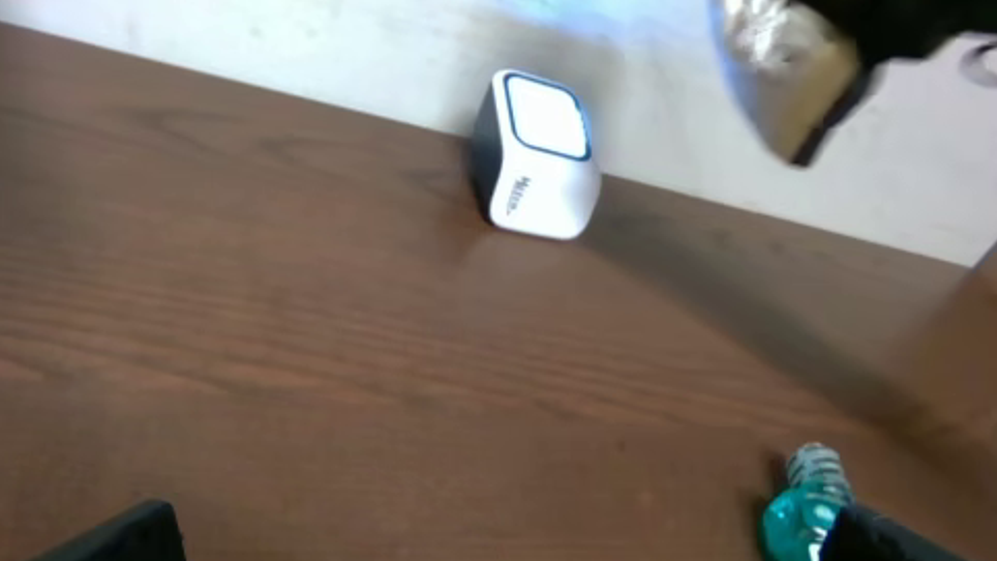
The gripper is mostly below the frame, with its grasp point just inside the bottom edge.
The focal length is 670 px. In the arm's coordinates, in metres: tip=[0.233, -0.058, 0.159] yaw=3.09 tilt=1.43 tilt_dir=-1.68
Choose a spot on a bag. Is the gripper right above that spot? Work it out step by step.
Bag: pixel (772, 44)
Spot straight below the gripper: below the picture
Error right in the picture ≈ 0.131 m
Error up in the picture ≈ 0.294 m
Picture right, in the arm's axes = (cos(yaw), sin(yaw)) = (cos(3.09), sin(3.09)) = (-0.999, 0.052)
Picture up, in the arm's axes = (-sin(yaw), cos(yaw)) = (-0.052, -0.999)
Move = error right · picture right + error up · picture up = 0.131 · (-0.999, 0.052) + 0.294 · (-0.052, -0.999) = (-0.146, -0.287) m
Target = tip + move = (0.233, -0.058) + (-0.146, -0.287) = (0.087, -0.345) m
Distance to move = √((-0.146)² + (-0.287)²) = 0.322 m
Lined up (within 0.02 m)? 0.322 ≥ 0.02, so no
